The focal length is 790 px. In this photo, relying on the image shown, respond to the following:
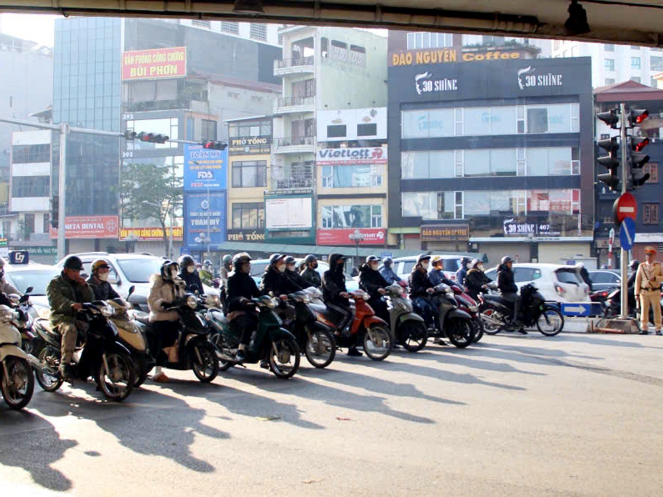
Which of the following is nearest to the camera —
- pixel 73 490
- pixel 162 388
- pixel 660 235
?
pixel 73 490

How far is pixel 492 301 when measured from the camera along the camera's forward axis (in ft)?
54.6

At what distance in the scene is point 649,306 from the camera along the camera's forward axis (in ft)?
54.7

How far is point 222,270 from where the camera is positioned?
20.1 meters

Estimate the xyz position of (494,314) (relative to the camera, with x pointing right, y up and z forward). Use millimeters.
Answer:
(3435, -1389, 16676)

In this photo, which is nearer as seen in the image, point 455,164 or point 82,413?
point 82,413

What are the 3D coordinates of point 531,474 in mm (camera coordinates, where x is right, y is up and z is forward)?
(1441, -1627, 5711)

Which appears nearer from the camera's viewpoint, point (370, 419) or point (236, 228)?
point (370, 419)

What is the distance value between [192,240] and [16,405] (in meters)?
50.2

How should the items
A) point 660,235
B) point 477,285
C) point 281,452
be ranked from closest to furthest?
point 281,452
point 477,285
point 660,235

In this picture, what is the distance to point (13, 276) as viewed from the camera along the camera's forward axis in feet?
46.2

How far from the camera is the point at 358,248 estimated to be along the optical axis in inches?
1961

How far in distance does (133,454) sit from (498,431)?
317 cm

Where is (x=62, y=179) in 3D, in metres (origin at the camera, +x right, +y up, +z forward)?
(-8.85, 2.28, 26.26)

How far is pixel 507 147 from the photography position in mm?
48289

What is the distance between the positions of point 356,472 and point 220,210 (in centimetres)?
5236

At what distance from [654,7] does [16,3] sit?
24.2ft

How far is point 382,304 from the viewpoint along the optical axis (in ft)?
43.5

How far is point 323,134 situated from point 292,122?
4.34 m

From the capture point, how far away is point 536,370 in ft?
36.2

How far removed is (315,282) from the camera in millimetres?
15941

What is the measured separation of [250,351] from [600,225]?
133ft
